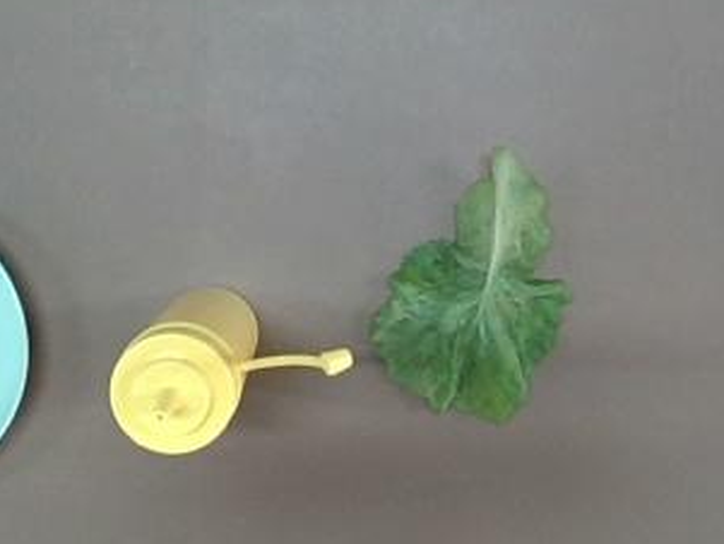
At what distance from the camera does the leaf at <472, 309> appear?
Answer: 59.5 centimetres, roughly.
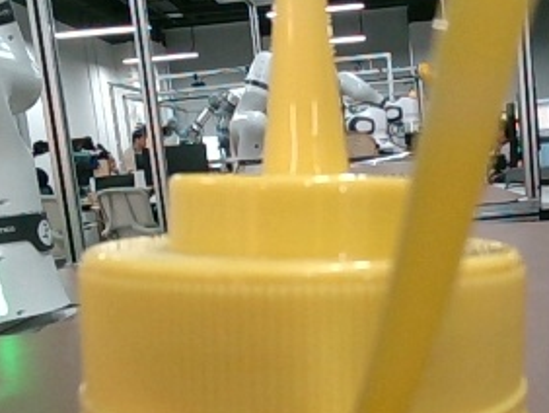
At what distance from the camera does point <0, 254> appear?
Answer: 107.1 centimetres, roughly.
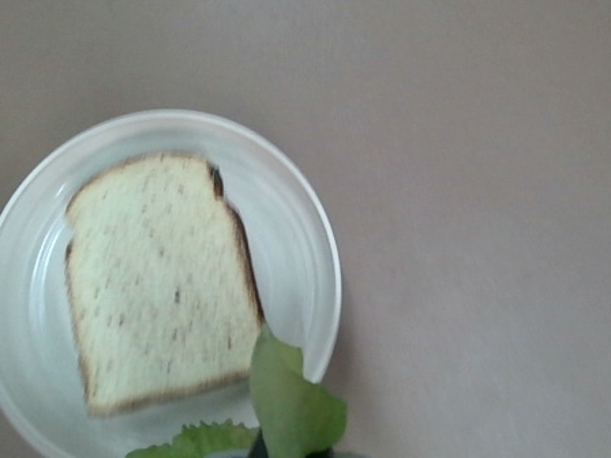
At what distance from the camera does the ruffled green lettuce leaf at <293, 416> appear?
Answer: 13.0 centimetres, roughly.
